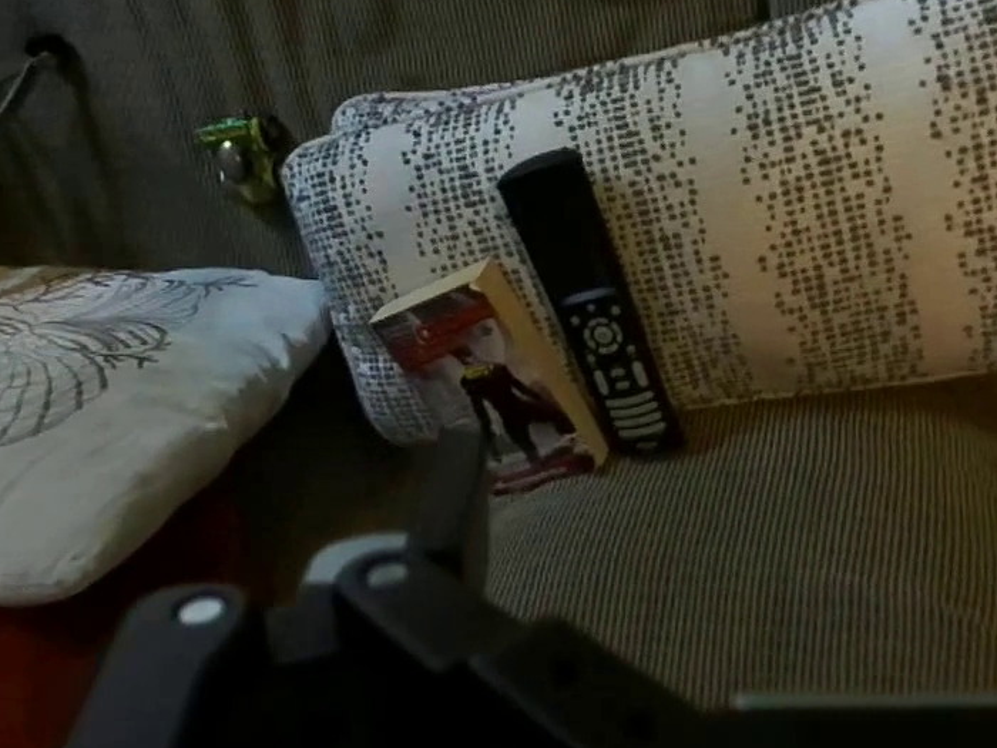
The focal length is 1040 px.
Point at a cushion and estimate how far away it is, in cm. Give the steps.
Position in the image: (825, 204)
Endpoints: (667, 49), (745, 401)
Size in pixels = sqrt((745 - 667)^2 + (401 - 49)^2) = 361 px
Physical size: about 25.4 cm
Depth = focal length * physical size / size in pixels = 1040 * 25.4 / 361 = 73.2 cm
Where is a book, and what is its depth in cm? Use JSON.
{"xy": [500, 381], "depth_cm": 75.1}
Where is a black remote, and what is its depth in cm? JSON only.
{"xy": [593, 295], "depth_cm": 71.0}
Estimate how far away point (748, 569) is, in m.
0.666
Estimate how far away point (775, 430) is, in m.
0.750
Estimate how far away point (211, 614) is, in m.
0.106
